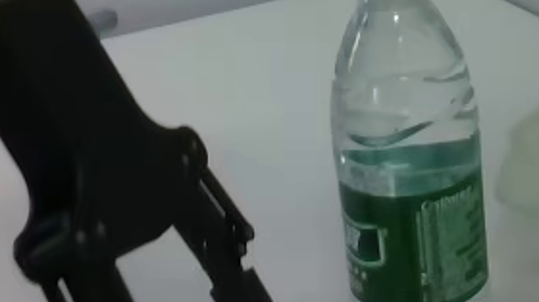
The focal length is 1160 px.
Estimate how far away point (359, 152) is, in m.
0.452
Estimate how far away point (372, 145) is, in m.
0.449
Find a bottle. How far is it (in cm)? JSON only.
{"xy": [405, 135], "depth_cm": 44.5}
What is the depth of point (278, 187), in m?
0.645
